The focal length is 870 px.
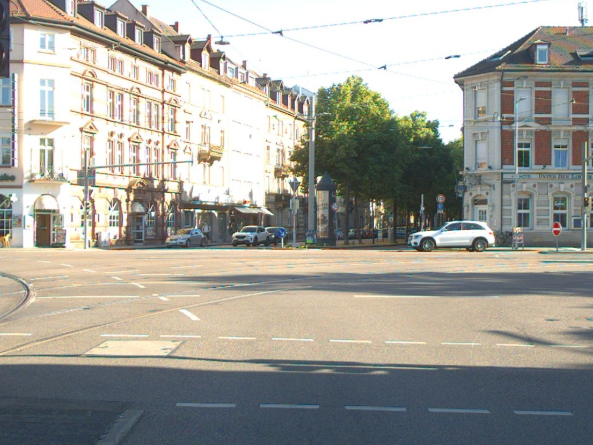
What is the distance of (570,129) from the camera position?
188 ft

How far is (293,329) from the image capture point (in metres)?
11.6

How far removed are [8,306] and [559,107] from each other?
4951 centimetres

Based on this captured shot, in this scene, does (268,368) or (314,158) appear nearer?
(268,368)

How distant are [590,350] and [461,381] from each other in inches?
110

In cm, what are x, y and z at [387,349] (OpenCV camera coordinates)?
(107, 142, 1011)

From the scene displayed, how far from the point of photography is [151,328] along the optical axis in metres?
11.4

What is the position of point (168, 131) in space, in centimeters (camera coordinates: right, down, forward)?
(-1090, -739, 7442)

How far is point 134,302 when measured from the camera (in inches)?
599

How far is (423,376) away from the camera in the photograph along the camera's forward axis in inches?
330

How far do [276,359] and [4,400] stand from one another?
2.99m

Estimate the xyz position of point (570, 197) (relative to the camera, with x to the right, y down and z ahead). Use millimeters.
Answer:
(18351, -1613, 57482)

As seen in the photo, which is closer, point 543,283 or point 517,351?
point 517,351

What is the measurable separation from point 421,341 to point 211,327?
2.84 metres

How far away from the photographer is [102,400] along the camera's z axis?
7.06 metres

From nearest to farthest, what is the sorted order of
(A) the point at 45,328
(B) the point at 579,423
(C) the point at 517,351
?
1. (B) the point at 579,423
2. (C) the point at 517,351
3. (A) the point at 45,328

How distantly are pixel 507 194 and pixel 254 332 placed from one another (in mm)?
48642

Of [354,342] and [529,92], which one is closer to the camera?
[354,342]

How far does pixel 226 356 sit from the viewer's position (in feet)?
30.5

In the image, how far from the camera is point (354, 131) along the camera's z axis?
68.5 meters

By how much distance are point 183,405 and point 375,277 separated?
14740mm

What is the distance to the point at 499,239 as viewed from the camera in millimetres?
46400

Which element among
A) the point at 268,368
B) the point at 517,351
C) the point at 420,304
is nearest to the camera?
the point at 268,368
